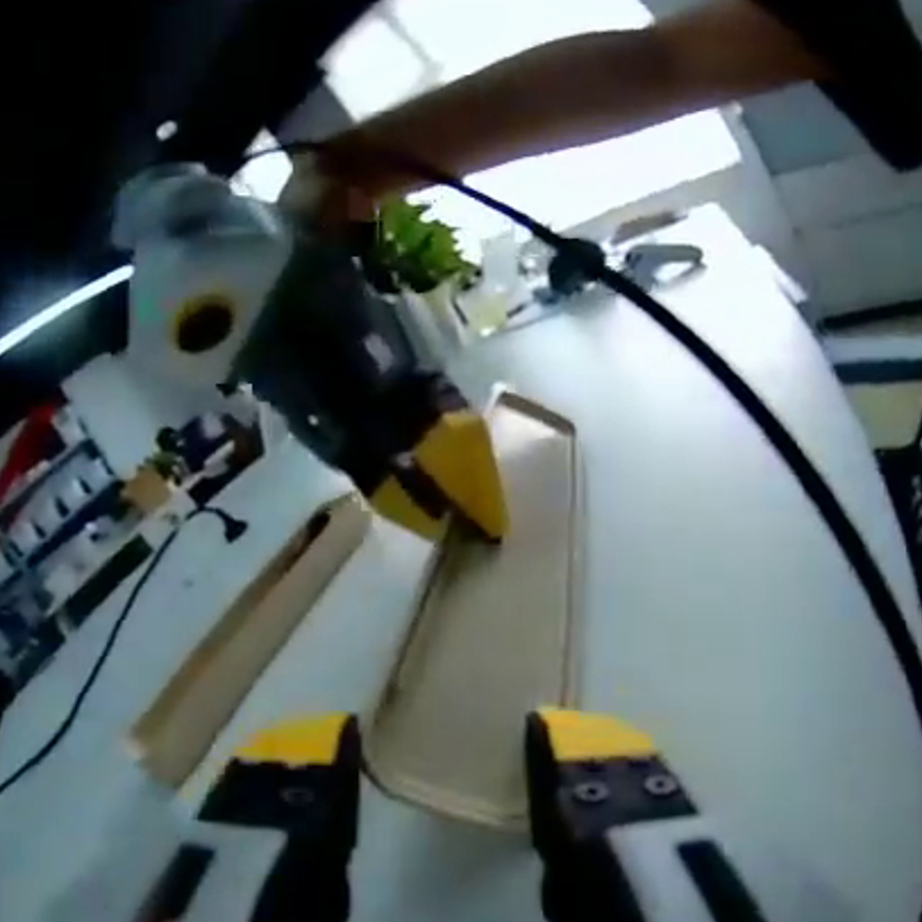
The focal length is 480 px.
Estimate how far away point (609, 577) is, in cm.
17.0
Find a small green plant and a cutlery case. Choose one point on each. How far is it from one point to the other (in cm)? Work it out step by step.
Small green plant: pixel (421, 248), depth ≈ 90.5 cm
Cutlery case: pixel (496, 648), depth ≈ 14.5 cm
Gap across the image ≈ 58.8 cm
Depth gap = 90.5 − 14.5 = 76.0 cm
Distance = √(gap across the image² + depth gap²) = √(58.8² + 76.0²) = 96.1 cm
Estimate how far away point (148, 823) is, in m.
0.163
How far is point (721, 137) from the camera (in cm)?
137.2
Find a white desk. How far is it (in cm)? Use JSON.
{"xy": [707, 625], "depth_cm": 12.7}
